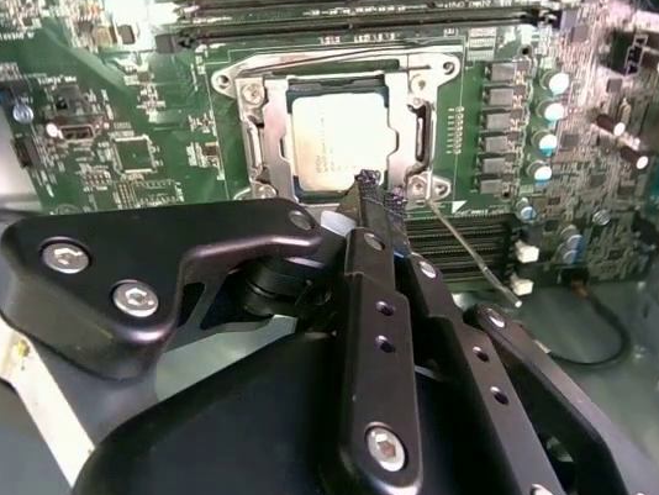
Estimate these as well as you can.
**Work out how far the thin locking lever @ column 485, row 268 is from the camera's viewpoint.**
25.0cm.

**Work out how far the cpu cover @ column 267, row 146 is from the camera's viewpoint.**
21.2cm.

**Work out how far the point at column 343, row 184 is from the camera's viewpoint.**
22.1cm.

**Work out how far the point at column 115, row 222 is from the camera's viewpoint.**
8.3cm.

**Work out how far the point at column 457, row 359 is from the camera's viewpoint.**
8.9cm.

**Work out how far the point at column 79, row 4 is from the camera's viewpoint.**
18.7cm.

